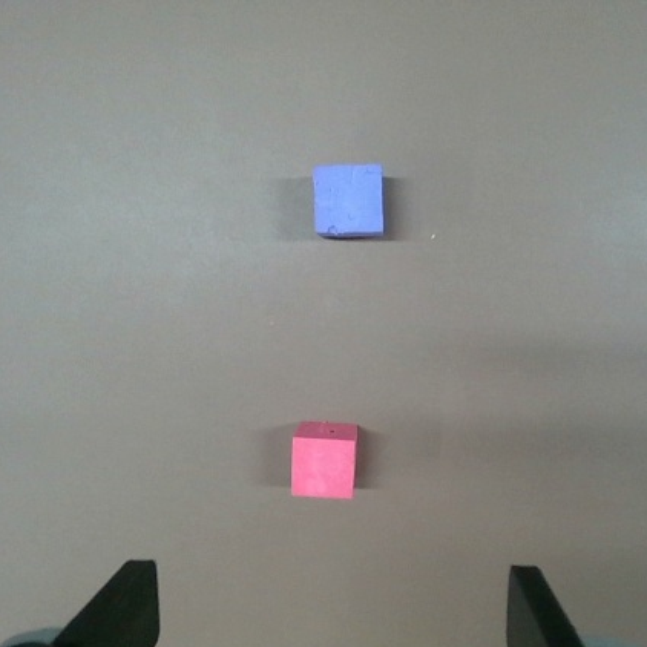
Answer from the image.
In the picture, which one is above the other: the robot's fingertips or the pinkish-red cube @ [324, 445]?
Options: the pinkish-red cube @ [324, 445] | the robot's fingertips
the pinkish-red cube @ [324, 445]
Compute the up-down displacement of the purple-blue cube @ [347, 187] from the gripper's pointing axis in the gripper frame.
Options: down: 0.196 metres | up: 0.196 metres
up: 0.196 metres
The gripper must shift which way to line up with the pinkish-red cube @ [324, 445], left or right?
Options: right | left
left
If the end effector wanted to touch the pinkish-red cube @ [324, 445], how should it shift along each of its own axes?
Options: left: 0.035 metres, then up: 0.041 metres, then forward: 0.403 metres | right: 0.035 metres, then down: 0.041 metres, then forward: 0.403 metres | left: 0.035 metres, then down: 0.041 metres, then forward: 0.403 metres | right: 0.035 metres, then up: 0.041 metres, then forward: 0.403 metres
left: 0.035 metres, then down: 0.041 metres, then forward: 0.403 metres
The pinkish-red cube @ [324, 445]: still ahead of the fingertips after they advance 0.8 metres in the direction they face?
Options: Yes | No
No
